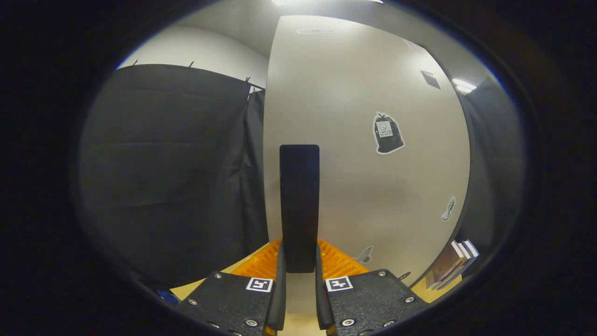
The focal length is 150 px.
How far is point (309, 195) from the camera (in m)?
0.12
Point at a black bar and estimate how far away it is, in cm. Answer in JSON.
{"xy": [299, 155], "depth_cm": 11.6}
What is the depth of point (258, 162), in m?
1.03
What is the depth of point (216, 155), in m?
0.91
